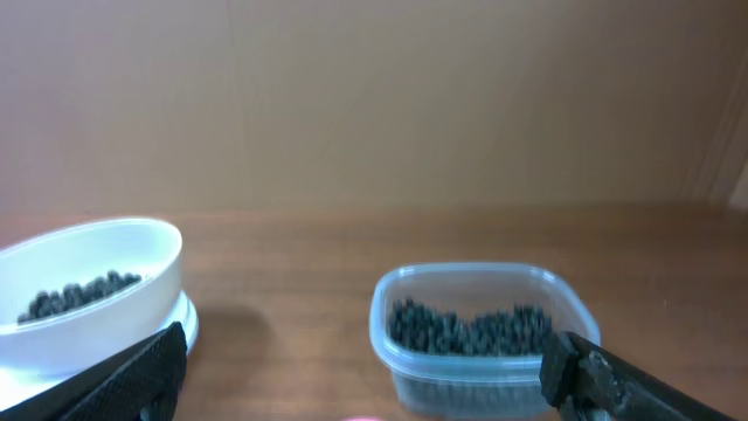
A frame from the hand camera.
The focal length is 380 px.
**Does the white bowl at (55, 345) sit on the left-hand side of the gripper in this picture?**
yes

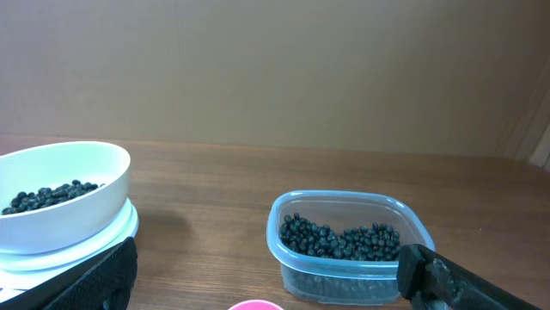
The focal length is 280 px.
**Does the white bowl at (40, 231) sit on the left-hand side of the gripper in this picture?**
yes

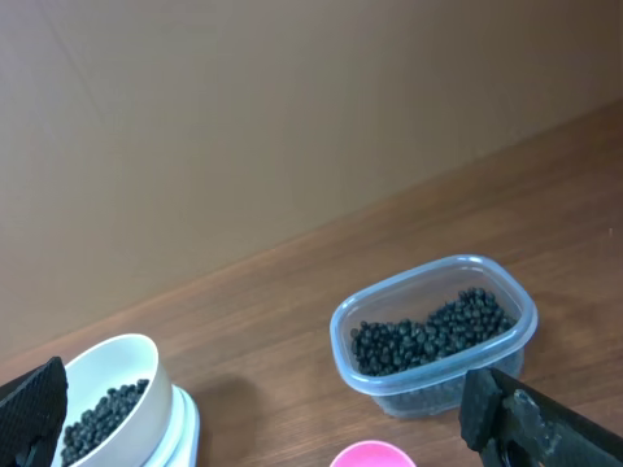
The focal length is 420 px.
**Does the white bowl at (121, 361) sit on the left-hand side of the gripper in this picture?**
yes

